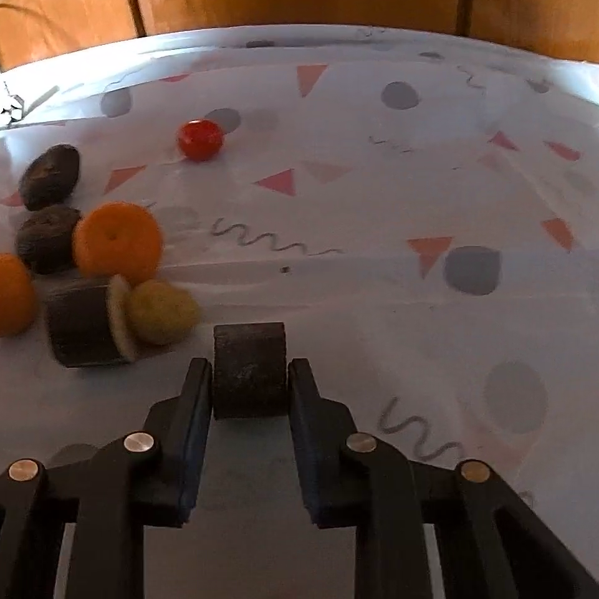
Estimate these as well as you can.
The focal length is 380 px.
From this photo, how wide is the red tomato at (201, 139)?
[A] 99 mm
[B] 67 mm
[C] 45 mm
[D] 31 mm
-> D
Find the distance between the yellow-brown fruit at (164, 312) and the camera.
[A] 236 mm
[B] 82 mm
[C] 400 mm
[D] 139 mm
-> D
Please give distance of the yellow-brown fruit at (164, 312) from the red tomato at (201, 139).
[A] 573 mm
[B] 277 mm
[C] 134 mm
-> C
